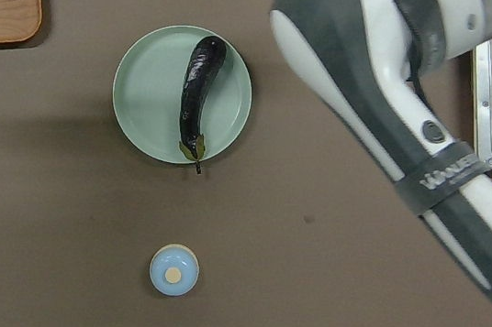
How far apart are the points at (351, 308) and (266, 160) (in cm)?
22.2
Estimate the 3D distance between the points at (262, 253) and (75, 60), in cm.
36.1
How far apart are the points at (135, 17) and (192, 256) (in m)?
0.328
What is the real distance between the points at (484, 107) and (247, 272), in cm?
37.9
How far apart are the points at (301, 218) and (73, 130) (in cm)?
32.9
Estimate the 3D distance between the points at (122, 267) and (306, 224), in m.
0.251
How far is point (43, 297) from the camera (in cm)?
82.2
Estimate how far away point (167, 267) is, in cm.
79.2
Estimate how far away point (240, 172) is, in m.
0.843
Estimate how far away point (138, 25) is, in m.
0.857
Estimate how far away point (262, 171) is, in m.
0.843
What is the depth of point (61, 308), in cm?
82.0
